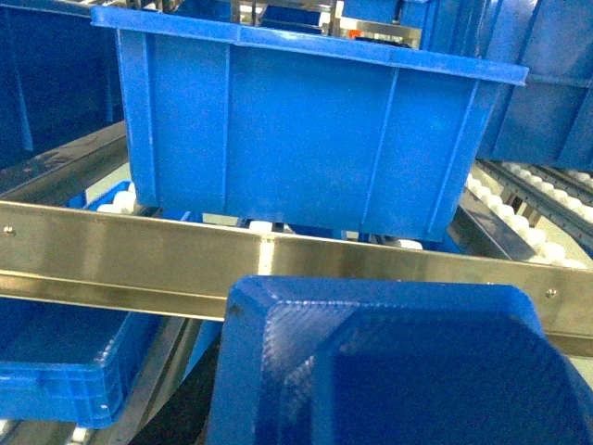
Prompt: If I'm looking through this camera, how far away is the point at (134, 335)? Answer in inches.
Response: 30.1

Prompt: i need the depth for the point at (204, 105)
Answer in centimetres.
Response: 31.1

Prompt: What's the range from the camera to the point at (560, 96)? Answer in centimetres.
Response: 69.0

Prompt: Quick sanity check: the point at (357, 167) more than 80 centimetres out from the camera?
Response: No

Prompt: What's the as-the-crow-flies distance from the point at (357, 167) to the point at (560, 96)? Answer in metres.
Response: 0.587

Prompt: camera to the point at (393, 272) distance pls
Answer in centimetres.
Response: 31.0

